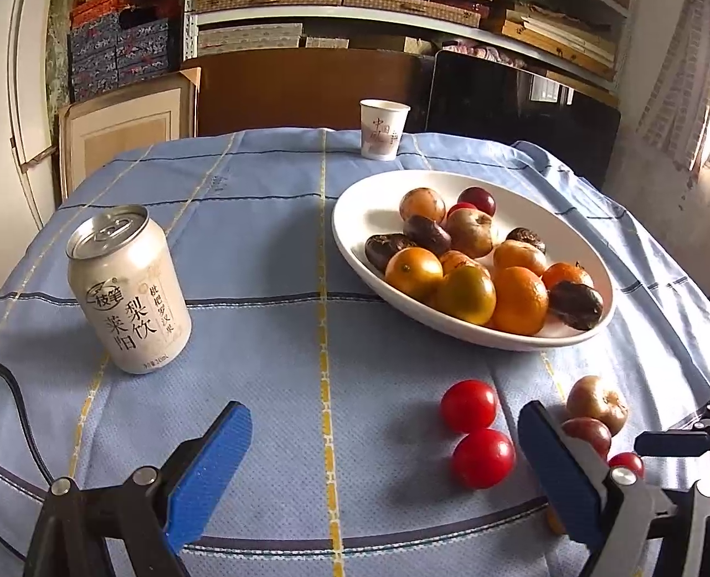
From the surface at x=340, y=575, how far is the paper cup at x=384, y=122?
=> approx. 48.8 cm
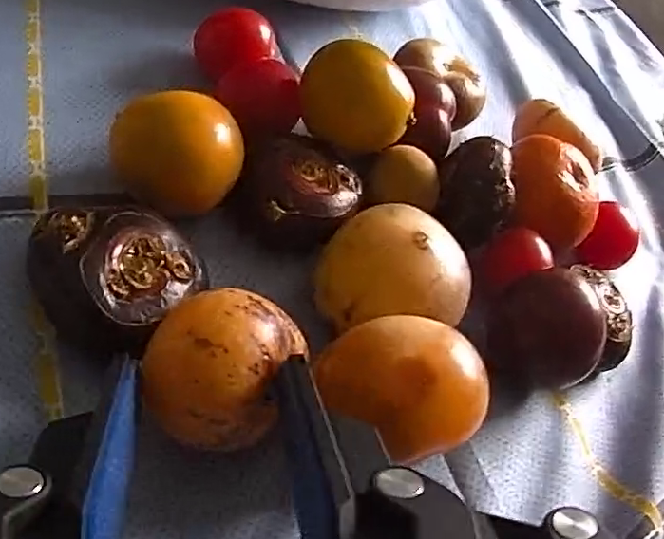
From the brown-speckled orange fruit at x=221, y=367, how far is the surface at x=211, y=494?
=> approx. 3.6 cm
